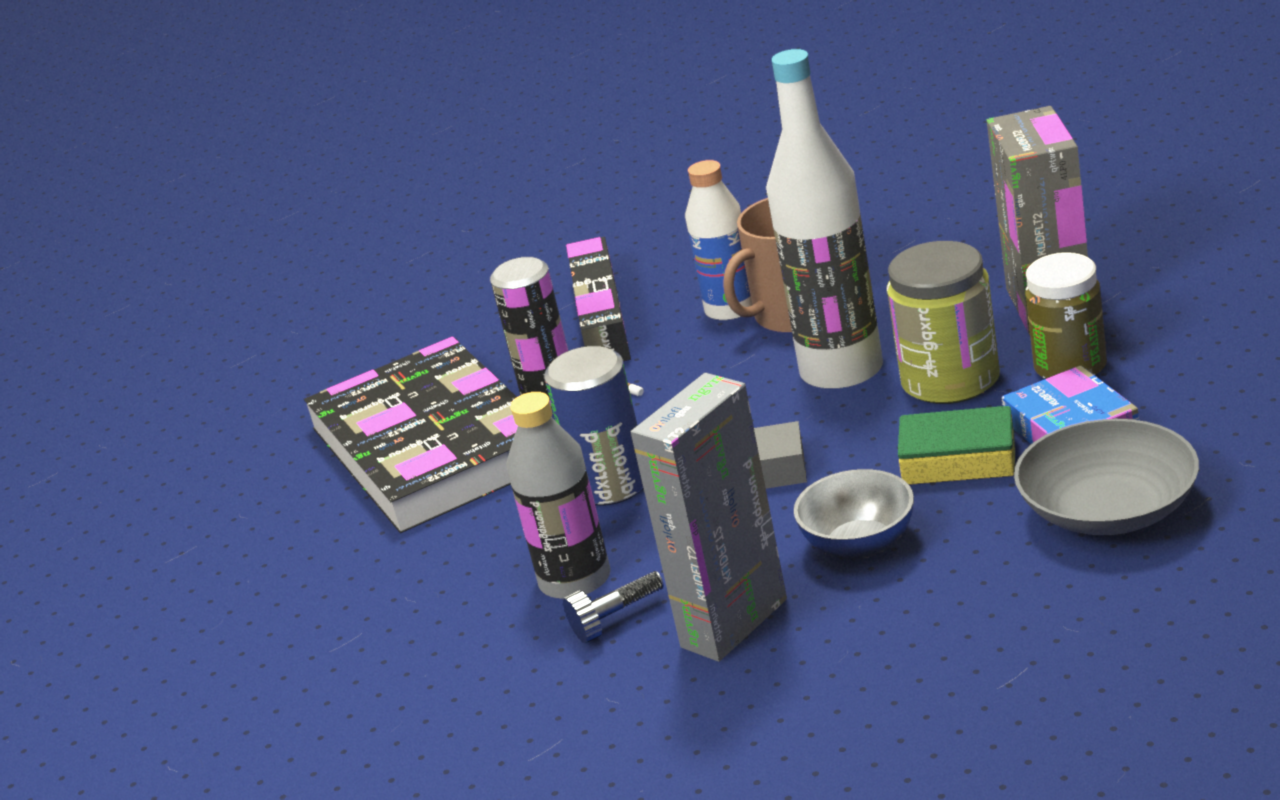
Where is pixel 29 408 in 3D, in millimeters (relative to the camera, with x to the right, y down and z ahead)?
(-619, 9, 2114)

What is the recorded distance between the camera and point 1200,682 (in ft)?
4.69

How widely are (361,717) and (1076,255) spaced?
2.327 ft

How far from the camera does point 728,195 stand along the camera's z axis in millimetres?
1946

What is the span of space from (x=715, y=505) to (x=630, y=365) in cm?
46.6

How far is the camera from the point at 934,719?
1.45 m

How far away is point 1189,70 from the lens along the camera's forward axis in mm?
2266

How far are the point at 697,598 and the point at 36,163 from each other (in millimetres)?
1502

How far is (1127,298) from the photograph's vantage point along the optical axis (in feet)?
6.18

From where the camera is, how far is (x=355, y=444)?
1.86 m

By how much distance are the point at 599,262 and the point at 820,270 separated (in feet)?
1.08

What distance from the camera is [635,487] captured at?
1.75 metres

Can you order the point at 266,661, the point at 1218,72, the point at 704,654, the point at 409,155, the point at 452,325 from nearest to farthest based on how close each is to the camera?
1. the point at 704,654
2. the point at 266,661
3. the point at 452,325
4. the point at 1218,72
5. the point at 409,155

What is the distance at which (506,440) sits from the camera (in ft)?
5.96

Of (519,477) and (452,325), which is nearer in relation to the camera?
(519,477)

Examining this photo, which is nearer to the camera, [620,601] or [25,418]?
[620,601]

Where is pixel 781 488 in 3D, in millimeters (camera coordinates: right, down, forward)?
(117, 73, 1730)

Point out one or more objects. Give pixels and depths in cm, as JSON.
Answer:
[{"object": "bowl", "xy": [1107, 475], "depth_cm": 164.9}]
